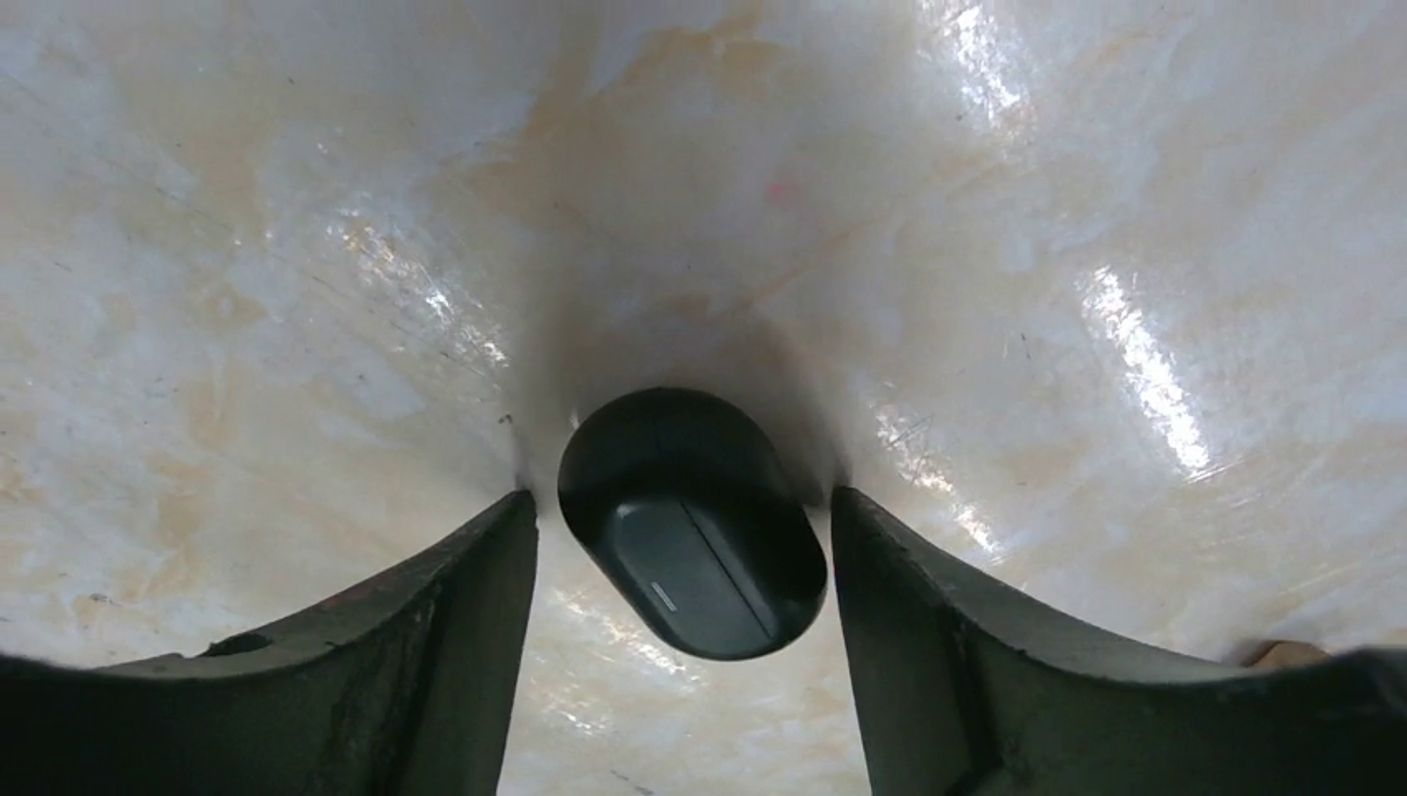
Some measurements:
Query: Confirm or deny: the glossy black oval charging case is wider than 0.02 meters. (yes/no)
Result: Yes
Query: Please tell me the depth of the glossy black oval charging case as seen from the camera. (in metres)
Result: 0.121 meters
